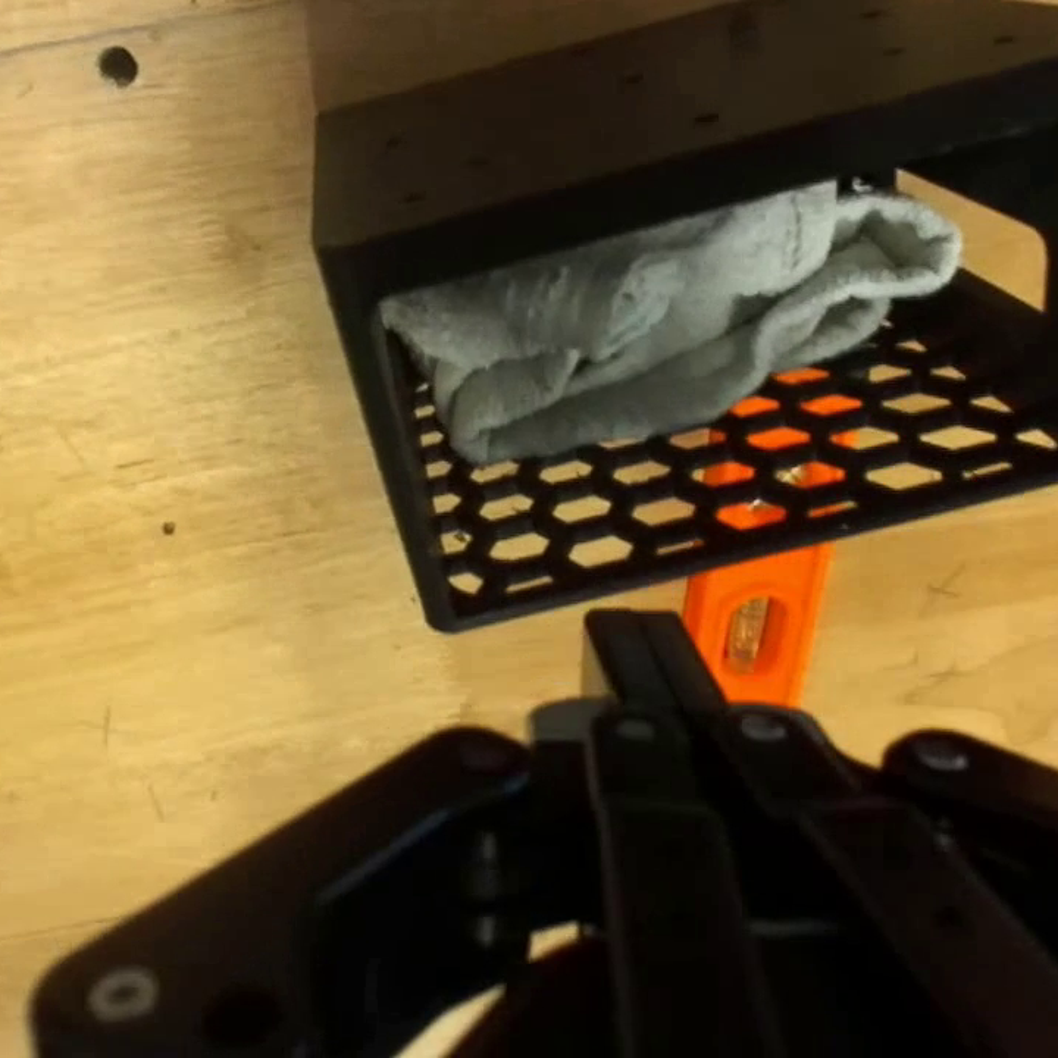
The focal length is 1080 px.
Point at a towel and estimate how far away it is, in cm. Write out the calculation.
Pixel: (603, 343)
Edges: (432, 389), (958, 251)
Apparent span = √((958 − 432)² + (389 − 251)²) = 544 px
True span ≈ 11.8 cm
Depth = focal length × true span ÷ apparent span = 1080 × 11.8 ÷ 544 = 23.4 cm
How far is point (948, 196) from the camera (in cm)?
30.9
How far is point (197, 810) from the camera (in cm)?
40.0
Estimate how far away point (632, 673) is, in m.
0.145
